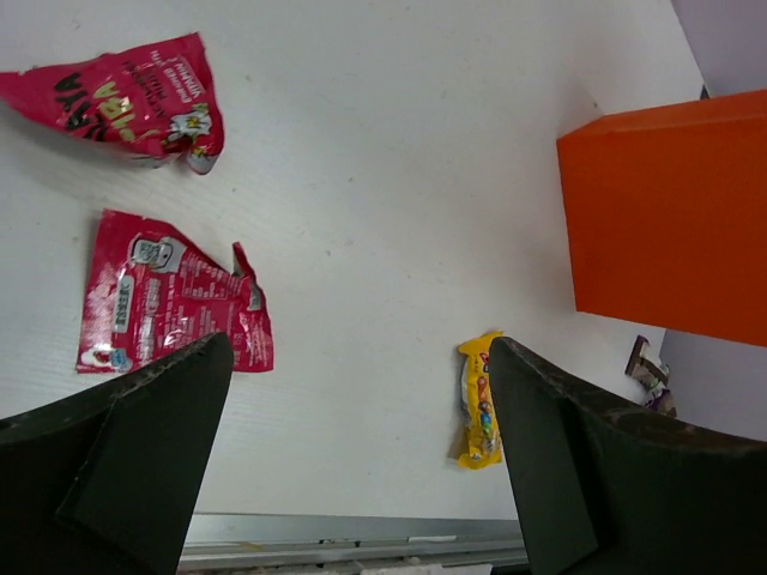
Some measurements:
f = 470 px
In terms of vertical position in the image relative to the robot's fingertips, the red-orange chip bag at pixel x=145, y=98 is further up.
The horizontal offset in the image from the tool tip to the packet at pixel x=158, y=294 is 4.5 inches left.
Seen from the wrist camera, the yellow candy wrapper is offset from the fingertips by 4.1 inches right.
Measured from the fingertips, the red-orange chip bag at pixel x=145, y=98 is 7.1 inches away.
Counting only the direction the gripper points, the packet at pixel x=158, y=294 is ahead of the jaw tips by 3.1 inches.
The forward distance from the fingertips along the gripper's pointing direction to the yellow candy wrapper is 3.6 inches.
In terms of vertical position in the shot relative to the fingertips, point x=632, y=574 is further down.
